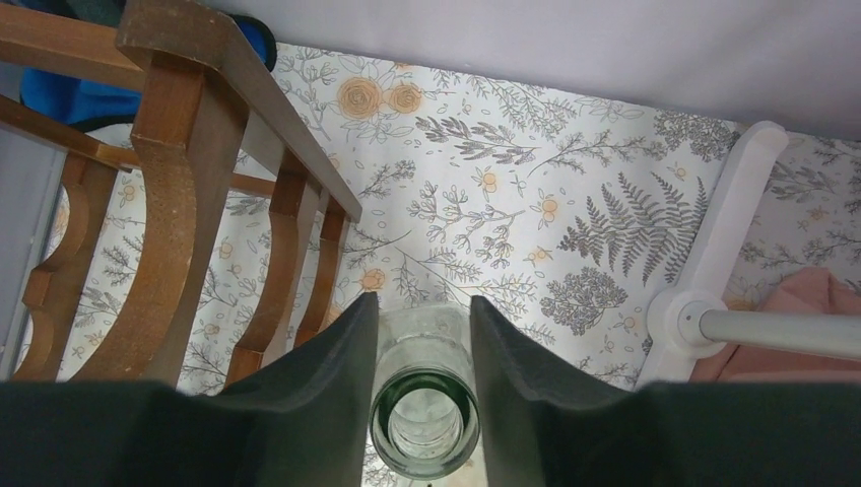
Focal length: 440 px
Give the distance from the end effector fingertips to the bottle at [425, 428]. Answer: Approximately 4 centimetres.
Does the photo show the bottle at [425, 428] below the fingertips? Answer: Yes.
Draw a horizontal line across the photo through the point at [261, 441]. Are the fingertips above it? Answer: Yes.
